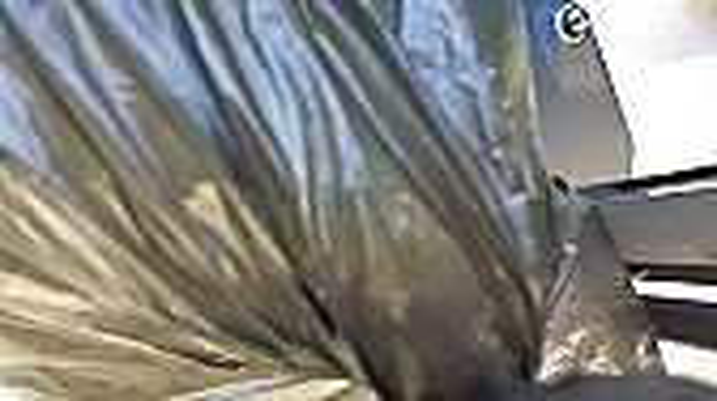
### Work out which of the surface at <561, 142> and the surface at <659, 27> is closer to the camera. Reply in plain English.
It looks like the surface at <561, 142> is nearer.

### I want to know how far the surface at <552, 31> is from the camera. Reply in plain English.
About 52.8 cm.

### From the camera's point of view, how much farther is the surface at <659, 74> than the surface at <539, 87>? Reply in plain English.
by 57.0 cm

